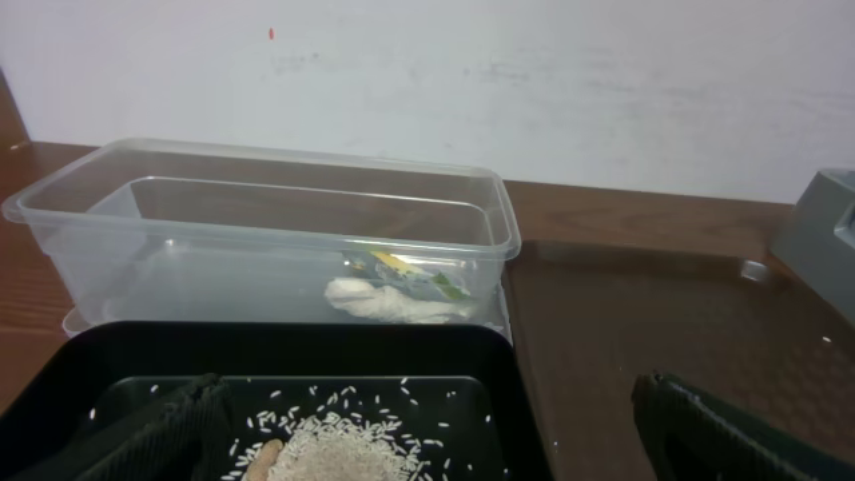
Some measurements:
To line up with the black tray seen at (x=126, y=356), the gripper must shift left.
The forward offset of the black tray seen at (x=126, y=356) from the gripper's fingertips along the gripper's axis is 6 in.
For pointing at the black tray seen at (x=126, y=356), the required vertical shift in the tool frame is down.
